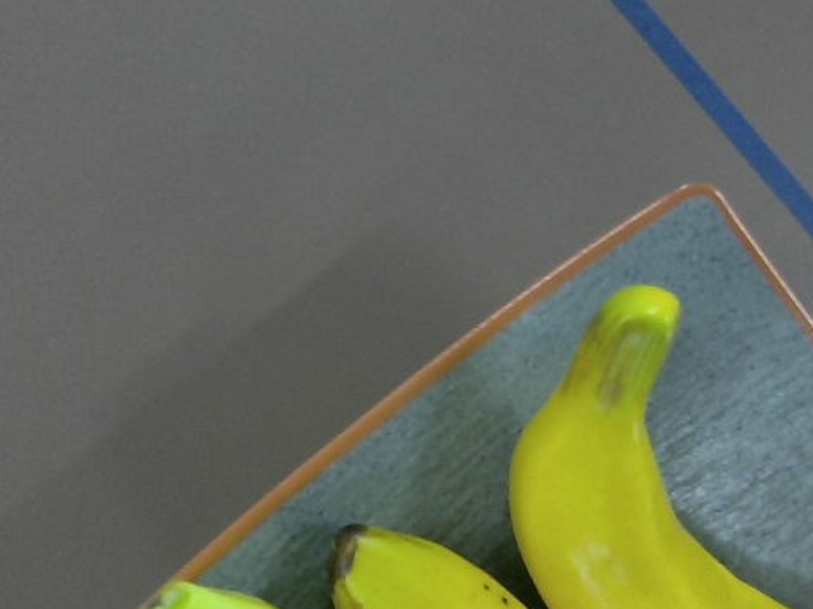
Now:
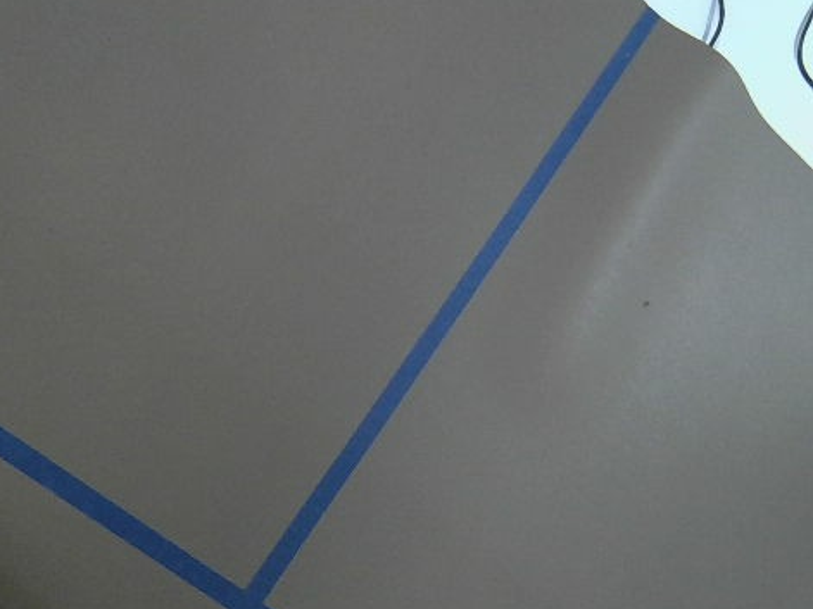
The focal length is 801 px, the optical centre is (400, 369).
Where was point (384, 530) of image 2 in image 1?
out of view
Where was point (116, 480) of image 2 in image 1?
out of view
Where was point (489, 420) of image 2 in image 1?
out of view
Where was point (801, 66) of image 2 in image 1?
out of view
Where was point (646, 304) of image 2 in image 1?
out of view
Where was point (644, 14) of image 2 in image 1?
out of view
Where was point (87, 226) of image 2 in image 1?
out of view
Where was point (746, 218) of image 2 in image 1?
out of view
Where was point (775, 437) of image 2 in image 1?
out of view
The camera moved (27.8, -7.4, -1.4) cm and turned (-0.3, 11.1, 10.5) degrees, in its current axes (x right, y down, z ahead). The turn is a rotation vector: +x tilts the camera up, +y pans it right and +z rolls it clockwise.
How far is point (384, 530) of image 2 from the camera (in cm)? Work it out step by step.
Same point in image 1: out of view, so can't triangulate
Estimated depth ≈ 37.8 cm
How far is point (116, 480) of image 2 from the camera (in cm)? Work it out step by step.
Same point in image 1: out of view, so can't triangulate
Estimated depth ≈ 34.0 cm
